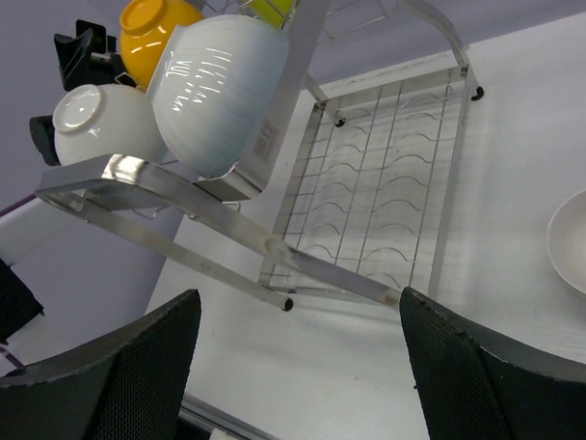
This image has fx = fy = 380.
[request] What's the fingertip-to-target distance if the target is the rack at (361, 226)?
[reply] 42.8 centimetres
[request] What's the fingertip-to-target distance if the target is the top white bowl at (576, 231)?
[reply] 37.1 centimetres
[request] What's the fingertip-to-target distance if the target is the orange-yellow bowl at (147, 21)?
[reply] 36.2 centimetres
